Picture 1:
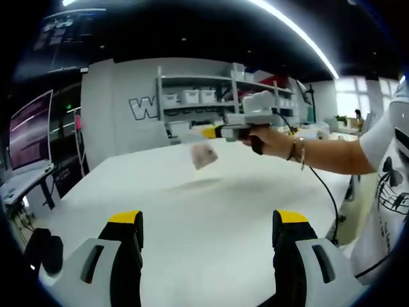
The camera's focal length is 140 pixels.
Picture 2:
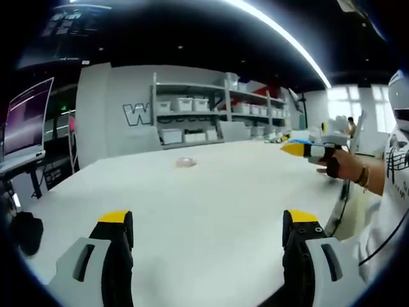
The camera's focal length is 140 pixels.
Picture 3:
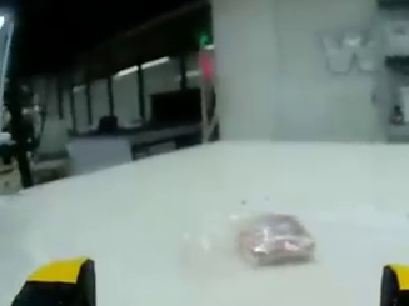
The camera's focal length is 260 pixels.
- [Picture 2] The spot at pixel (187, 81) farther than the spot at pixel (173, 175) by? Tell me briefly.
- Estimated 2.59 m.
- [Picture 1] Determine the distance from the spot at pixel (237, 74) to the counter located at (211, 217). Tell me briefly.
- Around 3.13 m.
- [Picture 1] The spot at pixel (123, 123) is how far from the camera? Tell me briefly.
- The spot at pixel (123, 123) sits about 2.31 m away.
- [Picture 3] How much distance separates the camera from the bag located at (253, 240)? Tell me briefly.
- Estimated at 0.23 m.
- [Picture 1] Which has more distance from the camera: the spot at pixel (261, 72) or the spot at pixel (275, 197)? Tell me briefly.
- It would be the spot at pixel (261, 72).
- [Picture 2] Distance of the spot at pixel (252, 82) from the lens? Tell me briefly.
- About 3.93 m.
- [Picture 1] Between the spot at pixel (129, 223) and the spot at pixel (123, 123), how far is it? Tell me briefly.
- Just about 2.84 m.
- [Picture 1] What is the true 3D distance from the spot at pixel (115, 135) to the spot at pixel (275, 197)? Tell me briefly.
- Around 2.84 m, point to point.
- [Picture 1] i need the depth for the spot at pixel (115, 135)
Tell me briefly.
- Around 2.25 m.
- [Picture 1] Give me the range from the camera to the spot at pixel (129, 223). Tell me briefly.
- Estimated at 0.08 m.
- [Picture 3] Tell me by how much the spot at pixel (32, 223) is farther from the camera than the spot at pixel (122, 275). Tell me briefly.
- I'd say 0.11 m.
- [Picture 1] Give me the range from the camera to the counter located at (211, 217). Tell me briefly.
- 0.23 m.
